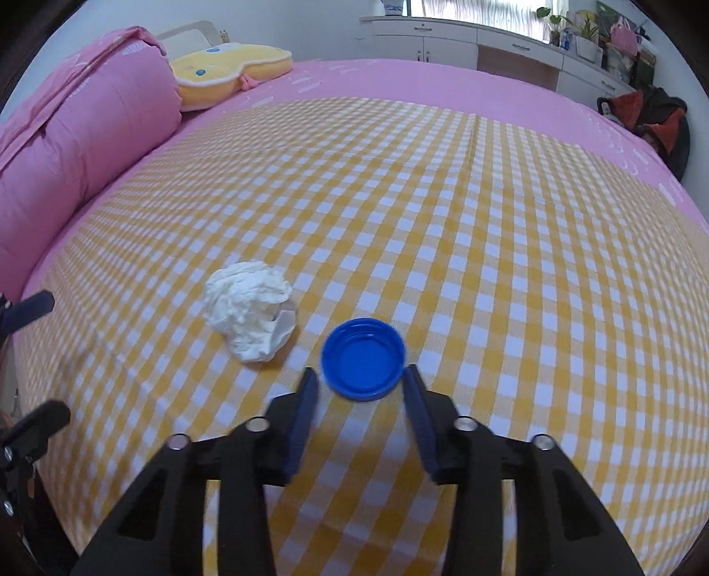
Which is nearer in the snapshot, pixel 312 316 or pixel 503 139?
pixel 312 316

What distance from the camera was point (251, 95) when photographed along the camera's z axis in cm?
55.3

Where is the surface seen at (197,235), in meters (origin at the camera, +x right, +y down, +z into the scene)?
(-0.140, -0.061, 0.203)

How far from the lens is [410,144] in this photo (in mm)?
261

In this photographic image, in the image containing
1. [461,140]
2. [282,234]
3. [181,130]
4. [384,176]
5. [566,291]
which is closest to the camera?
[566,291]

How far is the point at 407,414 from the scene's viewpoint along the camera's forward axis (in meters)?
0.116

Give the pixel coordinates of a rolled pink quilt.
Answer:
(75,146)

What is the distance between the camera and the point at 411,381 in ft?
0.355

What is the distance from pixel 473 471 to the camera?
56 mm

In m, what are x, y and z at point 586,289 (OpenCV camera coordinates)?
(0.159, -0.011, 0.139)

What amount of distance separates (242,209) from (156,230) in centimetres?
11.0

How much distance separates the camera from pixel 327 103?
386 mm

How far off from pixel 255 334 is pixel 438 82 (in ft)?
2.240

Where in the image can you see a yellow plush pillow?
(226,75)

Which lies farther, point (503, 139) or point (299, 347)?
point (503, 139)

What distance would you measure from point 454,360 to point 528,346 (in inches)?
1.75

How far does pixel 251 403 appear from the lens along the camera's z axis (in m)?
0.125

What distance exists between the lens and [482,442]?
6.6cm

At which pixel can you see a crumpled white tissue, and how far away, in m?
(250, 307), 0.118 m

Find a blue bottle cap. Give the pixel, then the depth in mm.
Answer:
(364, 358), 130 mm

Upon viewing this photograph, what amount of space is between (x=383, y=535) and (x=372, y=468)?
33mm

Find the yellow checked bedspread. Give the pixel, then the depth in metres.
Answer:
(487,221), 0.181 metres
